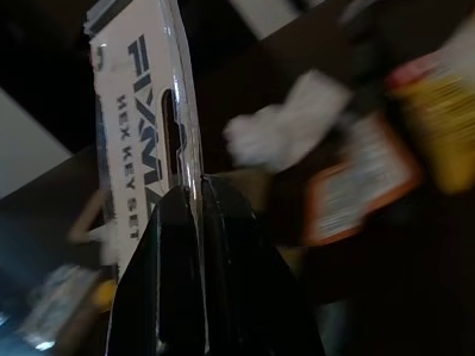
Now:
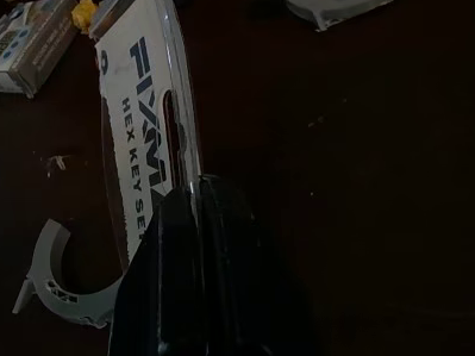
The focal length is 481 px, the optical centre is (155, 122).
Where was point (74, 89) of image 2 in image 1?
[97, 350]
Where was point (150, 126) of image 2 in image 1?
moved
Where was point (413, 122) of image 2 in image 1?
out of view
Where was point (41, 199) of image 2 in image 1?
out of view
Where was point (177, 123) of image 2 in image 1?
on the gripper
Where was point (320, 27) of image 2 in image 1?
out of view
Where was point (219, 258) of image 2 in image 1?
on the gripper
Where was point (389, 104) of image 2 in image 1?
out of view
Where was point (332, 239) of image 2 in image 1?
out of view
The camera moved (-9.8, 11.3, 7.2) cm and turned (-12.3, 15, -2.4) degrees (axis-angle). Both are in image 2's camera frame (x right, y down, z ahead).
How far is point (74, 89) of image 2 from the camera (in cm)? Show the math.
In image 1: (97, 350)
Lens distortion: small
Corrected for the turn = (97, 350) rotated by (12.3, -15, 2.4) degrees = (-36, 239)
Parallax in y = 239 − 89 = 150 px
Pixels from centre = 239 − 122 = 117 px
Depth = (focal length × move down − pixels from centre × move ahead) ÷ parallax = (481 × 11.3 − 117 × 7.2) ÷ 150 = (5435.3 − 842.4) ÷ 150 = 4592.9 ÷ 150 = 30.6 cm
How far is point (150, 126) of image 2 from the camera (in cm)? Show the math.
In image 1: it moved, so can't triangulate
Depth ≈ 14.0 cm
